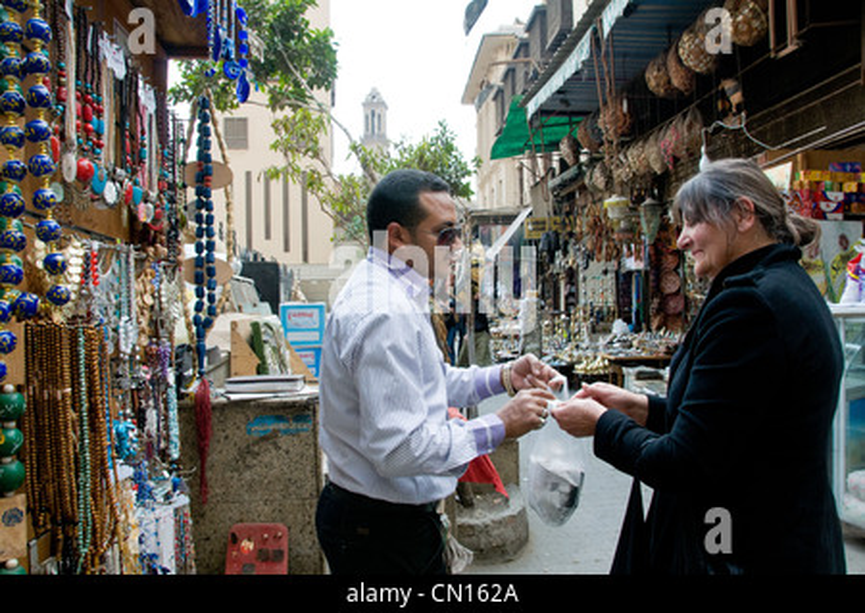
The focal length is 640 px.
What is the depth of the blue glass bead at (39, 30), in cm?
186.5
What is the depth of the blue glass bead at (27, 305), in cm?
180.6
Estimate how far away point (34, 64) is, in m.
1.858
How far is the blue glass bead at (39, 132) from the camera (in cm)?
189.0
